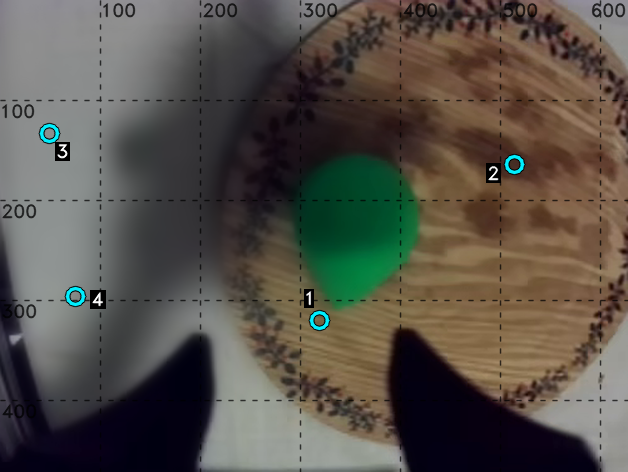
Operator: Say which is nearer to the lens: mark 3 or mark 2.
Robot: mark 3
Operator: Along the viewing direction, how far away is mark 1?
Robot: 11.2 inches
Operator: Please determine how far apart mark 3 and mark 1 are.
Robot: 7.5 inches
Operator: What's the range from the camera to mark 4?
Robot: 10.6 inches
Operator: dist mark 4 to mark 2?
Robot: 10.9 inches
